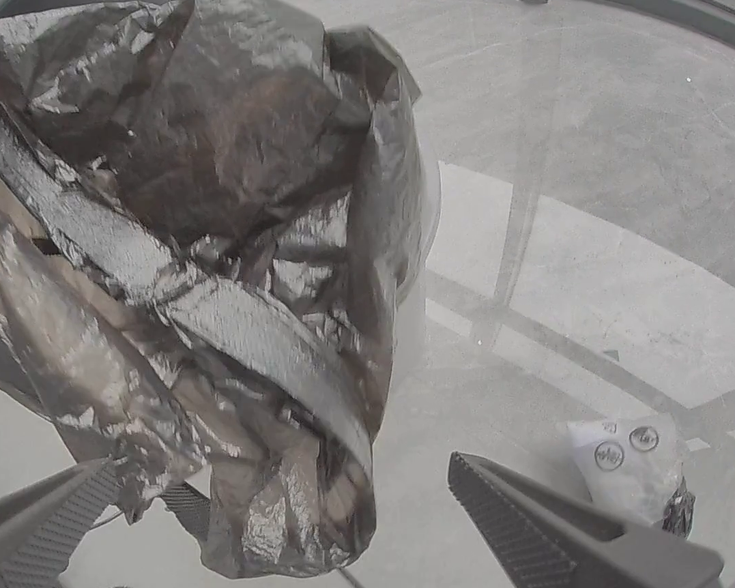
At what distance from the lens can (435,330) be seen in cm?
40.3

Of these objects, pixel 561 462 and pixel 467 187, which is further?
pixel 467 187

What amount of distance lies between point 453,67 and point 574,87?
0.196m

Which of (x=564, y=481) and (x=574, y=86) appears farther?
(x=574, y=86)

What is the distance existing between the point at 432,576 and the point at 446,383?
0.196 meters

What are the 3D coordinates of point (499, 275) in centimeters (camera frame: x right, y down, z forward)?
(15.2, -2.1, 41.0)

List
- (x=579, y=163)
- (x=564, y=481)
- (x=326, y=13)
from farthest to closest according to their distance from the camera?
1. (x=326, y=13)
2. (x=579, y=163)
3. (x=564, y=481)

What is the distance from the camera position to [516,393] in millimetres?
359

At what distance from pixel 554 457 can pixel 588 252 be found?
227mm

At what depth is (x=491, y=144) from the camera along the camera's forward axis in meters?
0.465

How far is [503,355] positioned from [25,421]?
0.833m

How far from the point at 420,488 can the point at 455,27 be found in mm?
749

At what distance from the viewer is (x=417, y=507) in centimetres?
33.0

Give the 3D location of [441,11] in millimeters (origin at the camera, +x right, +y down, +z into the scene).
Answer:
(187, -578, 627)

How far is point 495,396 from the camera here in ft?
1.188

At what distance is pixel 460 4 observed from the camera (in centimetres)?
62.3

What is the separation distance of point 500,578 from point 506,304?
0.912ft

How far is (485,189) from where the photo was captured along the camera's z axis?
44.7 centimetres

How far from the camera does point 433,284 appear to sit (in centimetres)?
42.3

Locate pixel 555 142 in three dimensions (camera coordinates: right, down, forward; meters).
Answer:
(0.263, -0.198, 0.447)

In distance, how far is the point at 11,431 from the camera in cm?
46.0

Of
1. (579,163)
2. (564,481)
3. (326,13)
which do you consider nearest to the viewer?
(564,481)

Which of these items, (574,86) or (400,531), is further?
(574,86)
